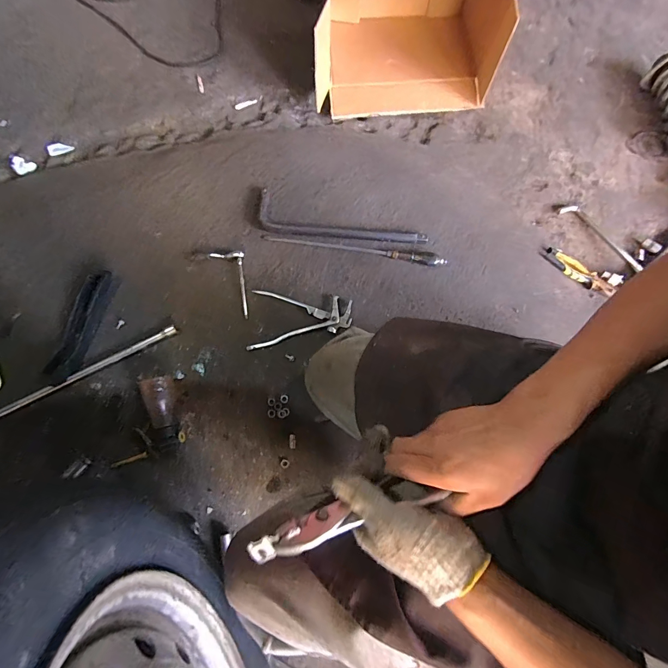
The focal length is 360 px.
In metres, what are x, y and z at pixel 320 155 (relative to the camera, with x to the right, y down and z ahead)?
(-0.038, -0.503, 1.016)

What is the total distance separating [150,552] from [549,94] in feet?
4.928

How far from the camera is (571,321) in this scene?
2.722 ft

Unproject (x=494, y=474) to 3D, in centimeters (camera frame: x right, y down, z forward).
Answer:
(13.2, 11.6, 29.6)

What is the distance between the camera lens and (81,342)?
819 mm

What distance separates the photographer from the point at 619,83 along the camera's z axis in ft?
3.760

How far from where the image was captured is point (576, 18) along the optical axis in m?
1.280

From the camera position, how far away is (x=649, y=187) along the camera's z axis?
3.369ft

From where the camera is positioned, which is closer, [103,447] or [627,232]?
[103,447]

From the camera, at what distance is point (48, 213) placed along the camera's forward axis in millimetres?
999

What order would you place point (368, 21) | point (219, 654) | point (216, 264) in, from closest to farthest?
point (219, 654) < point (216, 264) < point (368, 21)

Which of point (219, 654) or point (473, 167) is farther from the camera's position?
point (473, 167)

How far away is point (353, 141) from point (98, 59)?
94.8cm

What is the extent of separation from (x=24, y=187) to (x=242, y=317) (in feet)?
2.722

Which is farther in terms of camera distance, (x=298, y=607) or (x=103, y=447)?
(x=103, y=447)

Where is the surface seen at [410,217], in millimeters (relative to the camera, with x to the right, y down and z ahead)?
(193, -295, 912)

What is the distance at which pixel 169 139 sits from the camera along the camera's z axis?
1.127m

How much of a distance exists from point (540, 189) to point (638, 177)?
0.933ft

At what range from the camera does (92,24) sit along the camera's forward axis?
1.270 meters

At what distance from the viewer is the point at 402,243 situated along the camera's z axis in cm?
88.0

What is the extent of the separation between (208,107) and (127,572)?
1.266m

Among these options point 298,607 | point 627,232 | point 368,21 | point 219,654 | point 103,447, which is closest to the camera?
point 298,607

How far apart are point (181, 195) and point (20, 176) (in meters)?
0.558
